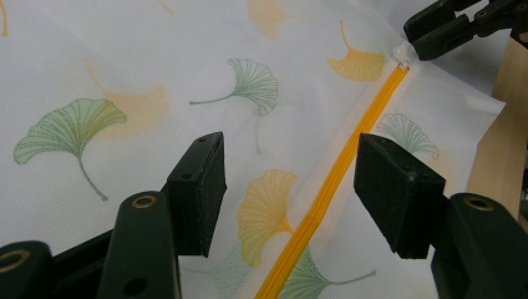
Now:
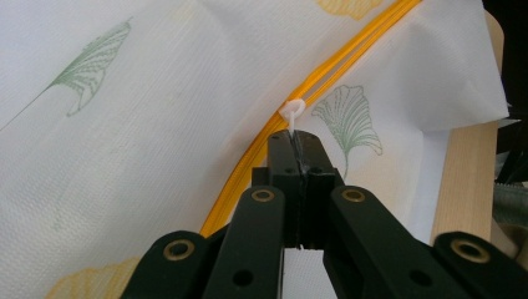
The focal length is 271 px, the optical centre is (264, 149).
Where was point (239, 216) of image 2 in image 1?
on the gripper
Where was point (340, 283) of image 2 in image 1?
on the gripper
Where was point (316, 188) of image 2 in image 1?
on the gripper
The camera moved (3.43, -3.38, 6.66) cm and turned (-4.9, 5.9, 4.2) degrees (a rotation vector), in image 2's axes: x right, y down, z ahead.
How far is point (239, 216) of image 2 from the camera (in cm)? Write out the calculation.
In image 1: it moves with the camera, so can't triangulate
Depth by eye ≈ 6.5 cm
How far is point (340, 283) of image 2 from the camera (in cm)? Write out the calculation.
In image 1: it moves with the camera, so can't triangulate
Depth by eye ≈ 6.8 cm
